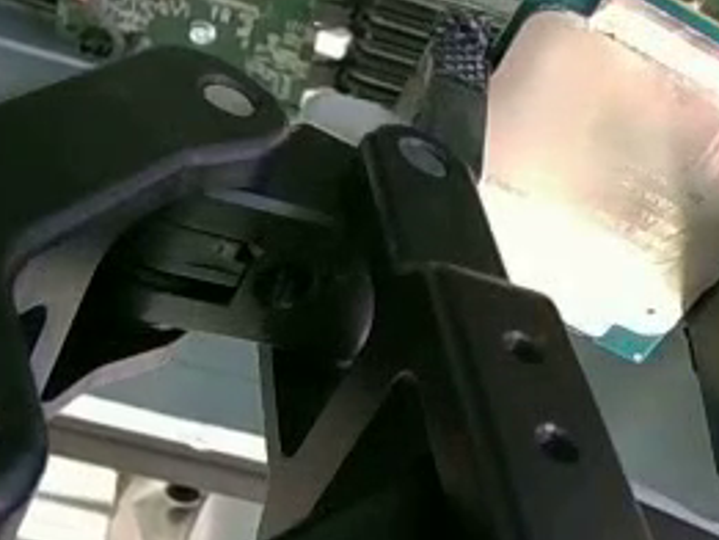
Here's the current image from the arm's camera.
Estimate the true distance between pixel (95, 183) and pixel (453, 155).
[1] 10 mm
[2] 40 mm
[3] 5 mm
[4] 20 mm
2
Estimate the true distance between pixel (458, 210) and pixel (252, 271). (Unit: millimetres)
20 mm.
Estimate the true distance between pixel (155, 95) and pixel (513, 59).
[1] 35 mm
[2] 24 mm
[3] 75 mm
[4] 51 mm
4
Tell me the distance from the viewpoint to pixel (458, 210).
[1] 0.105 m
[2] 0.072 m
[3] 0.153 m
1
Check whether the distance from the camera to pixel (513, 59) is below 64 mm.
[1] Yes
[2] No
2
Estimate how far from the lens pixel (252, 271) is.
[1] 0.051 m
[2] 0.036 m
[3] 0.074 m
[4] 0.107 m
4
